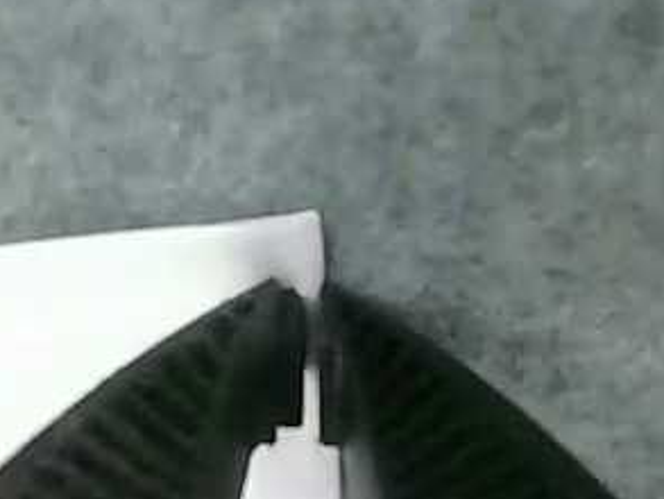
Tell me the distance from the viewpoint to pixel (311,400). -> 125 mm
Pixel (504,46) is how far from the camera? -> 107 mm
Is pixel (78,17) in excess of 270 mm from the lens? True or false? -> false
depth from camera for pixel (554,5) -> 105 mm
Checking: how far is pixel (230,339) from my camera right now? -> 112 mm
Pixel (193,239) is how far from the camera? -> 118 mm
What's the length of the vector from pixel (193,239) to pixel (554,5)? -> 47 mm
